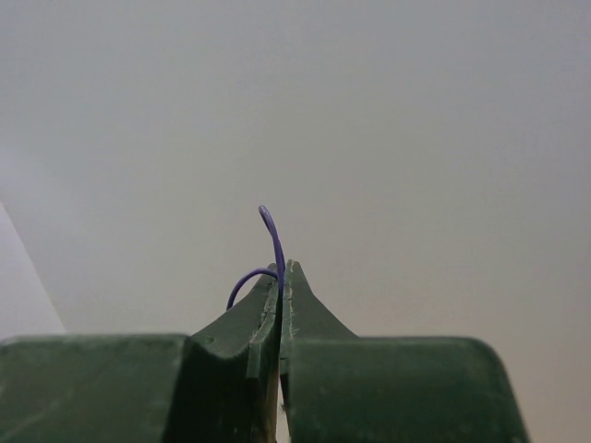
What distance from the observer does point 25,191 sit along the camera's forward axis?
65.4 centimetres

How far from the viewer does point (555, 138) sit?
44.0cm

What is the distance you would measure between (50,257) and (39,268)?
0.041m

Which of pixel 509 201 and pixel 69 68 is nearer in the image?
pixel 509 201

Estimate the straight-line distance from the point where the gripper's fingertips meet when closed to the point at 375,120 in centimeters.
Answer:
38.0

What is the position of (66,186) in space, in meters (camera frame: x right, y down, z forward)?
(-0.401, -0.065, 0.629)

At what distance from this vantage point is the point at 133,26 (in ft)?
1.689

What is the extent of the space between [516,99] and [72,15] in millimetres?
624

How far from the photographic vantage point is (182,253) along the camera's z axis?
0.613 meters

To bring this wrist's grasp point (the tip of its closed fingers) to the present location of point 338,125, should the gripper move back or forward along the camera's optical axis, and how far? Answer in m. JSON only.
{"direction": "forward", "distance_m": 0.342}

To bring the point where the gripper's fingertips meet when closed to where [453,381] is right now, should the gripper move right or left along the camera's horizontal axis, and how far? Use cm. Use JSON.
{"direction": "right", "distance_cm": 1.9}

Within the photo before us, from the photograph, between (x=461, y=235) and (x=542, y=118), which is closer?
(x=542, y=118)

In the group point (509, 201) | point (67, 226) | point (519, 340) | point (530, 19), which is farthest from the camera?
point (67, 226)

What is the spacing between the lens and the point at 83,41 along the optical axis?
1.772 ft

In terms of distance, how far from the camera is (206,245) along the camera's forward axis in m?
0.598

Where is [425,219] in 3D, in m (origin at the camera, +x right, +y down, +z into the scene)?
(0.178, -0.007, 0.508)

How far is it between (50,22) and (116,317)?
1.651 feet

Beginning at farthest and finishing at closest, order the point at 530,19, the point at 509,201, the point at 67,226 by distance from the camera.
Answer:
the point at 67,226 > the point at 509,201 > the point at 530,19

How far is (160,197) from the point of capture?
1.940 ft

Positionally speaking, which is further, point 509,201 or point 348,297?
point 348,297

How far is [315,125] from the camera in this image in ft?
1.634

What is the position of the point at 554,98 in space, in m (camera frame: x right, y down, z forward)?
(0.303, -0.148, 0.424)

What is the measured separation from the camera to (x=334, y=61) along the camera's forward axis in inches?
18.35

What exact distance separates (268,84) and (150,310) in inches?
17.72

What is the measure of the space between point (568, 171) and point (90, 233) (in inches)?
29.16

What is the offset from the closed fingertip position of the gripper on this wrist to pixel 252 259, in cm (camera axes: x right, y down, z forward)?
(-6.7, 3.8, 43.6)

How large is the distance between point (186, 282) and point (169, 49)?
14.47 inches
